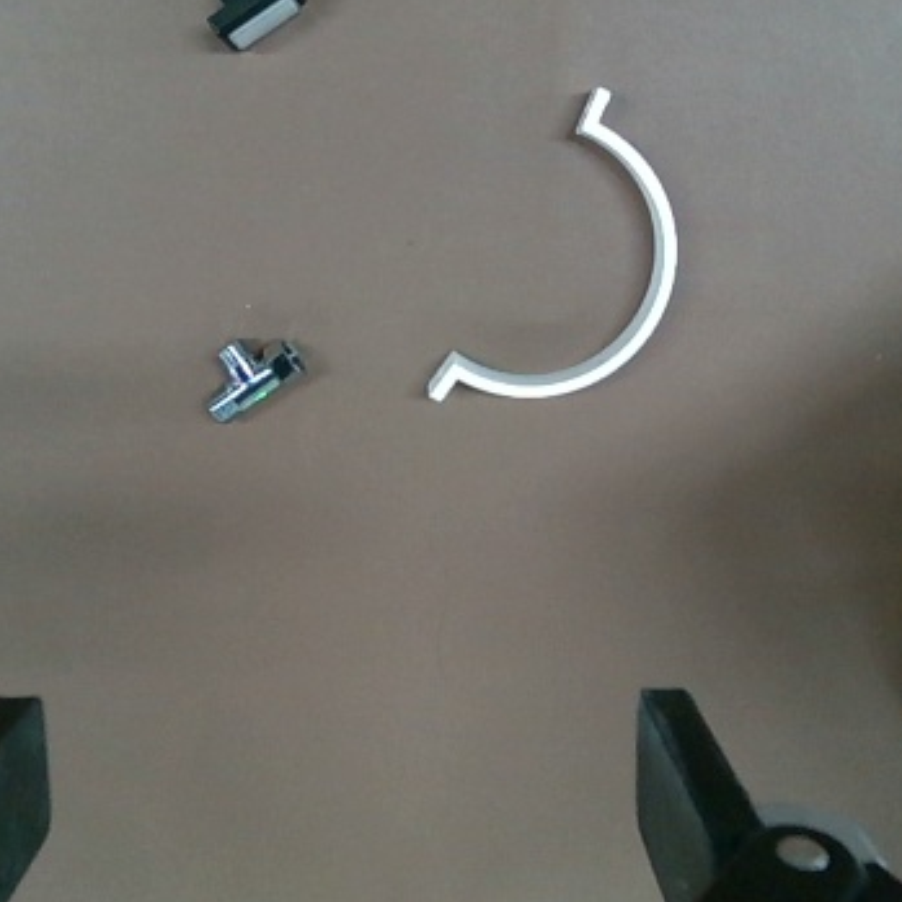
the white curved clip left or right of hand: Right.
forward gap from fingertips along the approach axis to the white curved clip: 41.0 cm.
